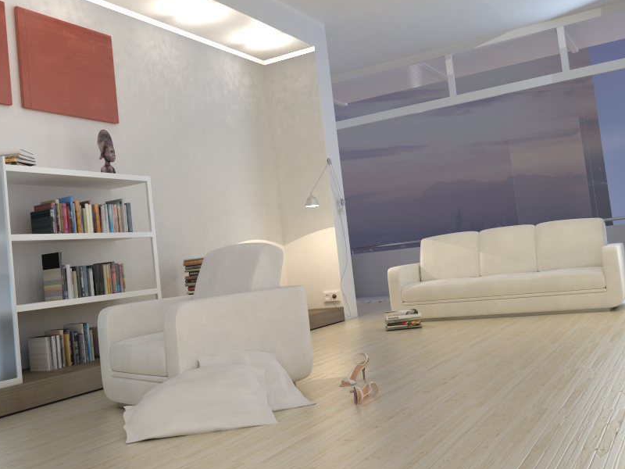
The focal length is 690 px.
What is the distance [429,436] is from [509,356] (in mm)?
1814

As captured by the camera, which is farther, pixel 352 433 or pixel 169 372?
pixel 169 372

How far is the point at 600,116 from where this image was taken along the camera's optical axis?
29.9 ft

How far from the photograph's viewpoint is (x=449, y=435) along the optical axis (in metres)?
2.64

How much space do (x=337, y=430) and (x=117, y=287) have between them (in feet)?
9.68

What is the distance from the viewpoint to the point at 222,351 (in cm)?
351

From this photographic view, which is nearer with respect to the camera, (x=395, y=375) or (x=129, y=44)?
(x=395, y=375)

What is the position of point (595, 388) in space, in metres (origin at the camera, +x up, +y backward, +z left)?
(-0.69, -3.20, -1.28)

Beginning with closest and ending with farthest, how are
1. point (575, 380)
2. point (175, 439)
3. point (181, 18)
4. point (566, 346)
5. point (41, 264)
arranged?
point (175, 439), point (575, 380), point (566, 346), point (41, 264), point (181, 18)

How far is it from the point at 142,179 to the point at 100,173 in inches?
18.4

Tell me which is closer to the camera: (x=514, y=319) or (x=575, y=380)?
(x=575, y=380)

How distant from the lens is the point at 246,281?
3907 millimetres

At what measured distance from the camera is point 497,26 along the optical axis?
930 cm

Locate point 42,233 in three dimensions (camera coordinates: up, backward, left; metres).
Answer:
(0.01, -4.85, 1.92)

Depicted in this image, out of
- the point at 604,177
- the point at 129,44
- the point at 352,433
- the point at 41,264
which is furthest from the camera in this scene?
the point at 604,177

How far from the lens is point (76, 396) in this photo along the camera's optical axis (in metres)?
4.49

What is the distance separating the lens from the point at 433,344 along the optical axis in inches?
206

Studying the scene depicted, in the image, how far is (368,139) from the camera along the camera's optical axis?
14.9 m

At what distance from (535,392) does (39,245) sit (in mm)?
3728

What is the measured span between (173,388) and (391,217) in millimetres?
11929

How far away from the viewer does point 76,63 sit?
5.69m

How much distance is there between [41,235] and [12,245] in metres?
0.48

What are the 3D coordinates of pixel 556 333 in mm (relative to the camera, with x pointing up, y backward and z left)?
(-718, -5131, -1775)
